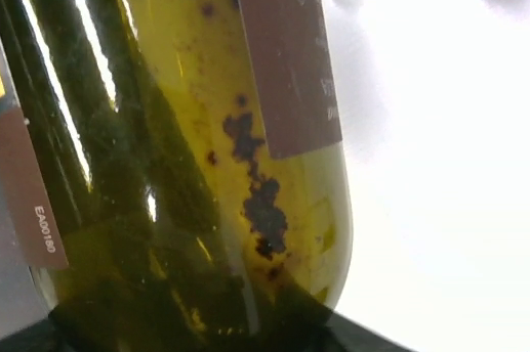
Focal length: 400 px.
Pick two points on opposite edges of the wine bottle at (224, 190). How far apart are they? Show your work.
Real size ≈ 6.9 cm
Edge pixels: (45, 190), (347, 190)
Apparent size = 347 - 45 = 302 px
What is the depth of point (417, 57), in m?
0.28
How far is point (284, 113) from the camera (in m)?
0.08
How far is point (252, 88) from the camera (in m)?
0.08
